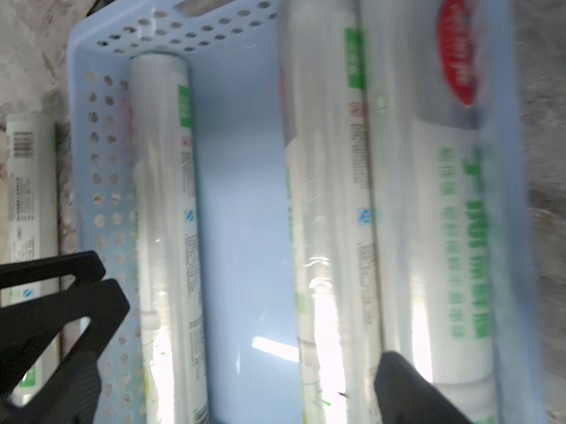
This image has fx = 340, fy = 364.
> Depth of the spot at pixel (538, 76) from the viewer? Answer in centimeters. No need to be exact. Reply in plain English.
The spot at pixel (538, 76) appears at a camera distance of 18cm.
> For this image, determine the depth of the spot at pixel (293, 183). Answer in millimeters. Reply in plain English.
The distance between the lens and the spot at pixel (293, 183) is 192mm.
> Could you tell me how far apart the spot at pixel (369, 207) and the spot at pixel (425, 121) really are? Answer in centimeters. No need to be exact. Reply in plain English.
The spot at pixel (425, 121) lies at a distance from the spot at pixel (369, 207) of about 5cm.
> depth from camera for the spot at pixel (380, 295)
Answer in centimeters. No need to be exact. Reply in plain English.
From the lens, the spot at pixel (380, 295) is about 19cm away.
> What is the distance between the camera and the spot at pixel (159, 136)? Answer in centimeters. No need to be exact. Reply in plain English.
The spot at pixel (159, 136) is at a depth of 24cm.
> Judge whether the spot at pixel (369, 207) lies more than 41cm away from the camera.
Nope
